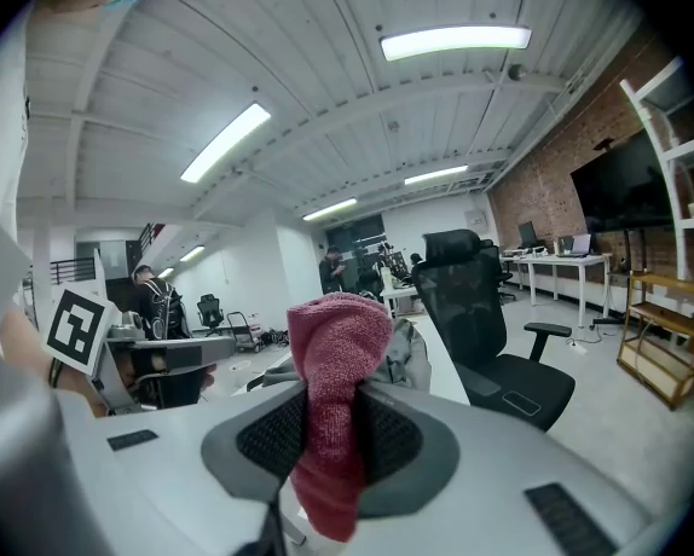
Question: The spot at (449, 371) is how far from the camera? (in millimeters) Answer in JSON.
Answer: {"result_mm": 381}

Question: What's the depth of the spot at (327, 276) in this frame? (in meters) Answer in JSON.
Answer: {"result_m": 2.736}

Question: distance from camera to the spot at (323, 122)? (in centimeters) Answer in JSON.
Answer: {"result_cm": 171.8}

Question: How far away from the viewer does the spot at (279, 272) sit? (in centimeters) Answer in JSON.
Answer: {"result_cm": 353.7}

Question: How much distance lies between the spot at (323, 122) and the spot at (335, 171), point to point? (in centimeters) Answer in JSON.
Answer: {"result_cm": 133.8}

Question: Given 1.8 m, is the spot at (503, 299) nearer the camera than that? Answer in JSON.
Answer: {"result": false}

